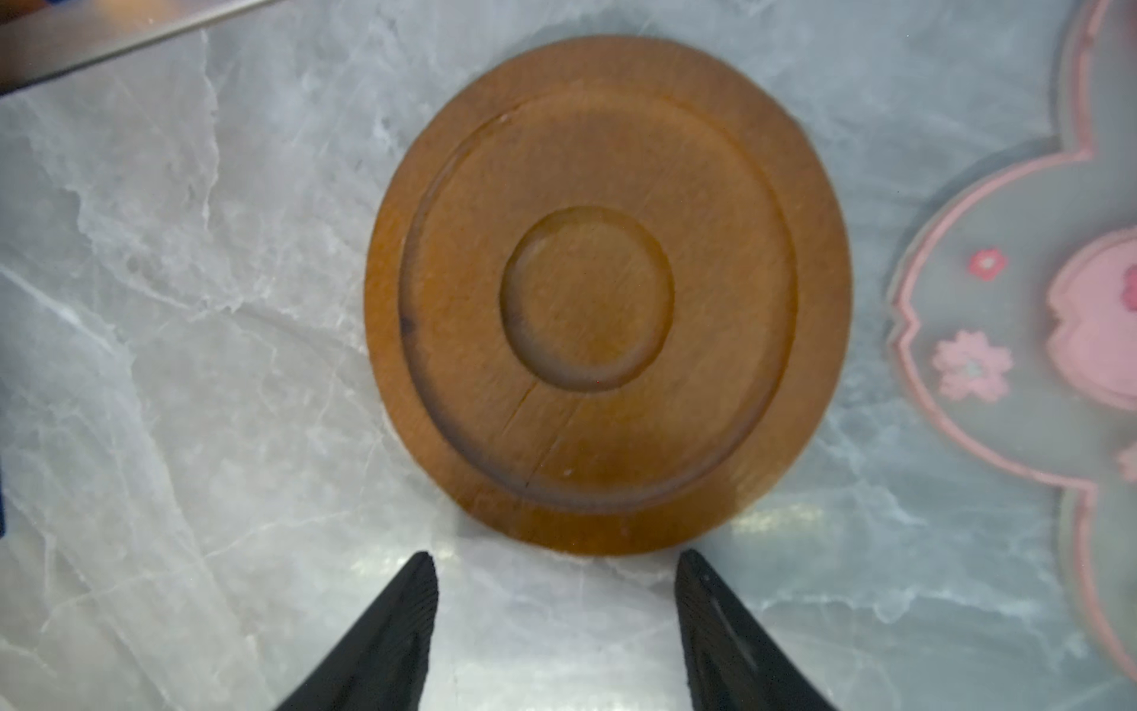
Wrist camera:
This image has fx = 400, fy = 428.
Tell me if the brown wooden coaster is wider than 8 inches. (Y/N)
N
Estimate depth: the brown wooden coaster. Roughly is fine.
4 inches
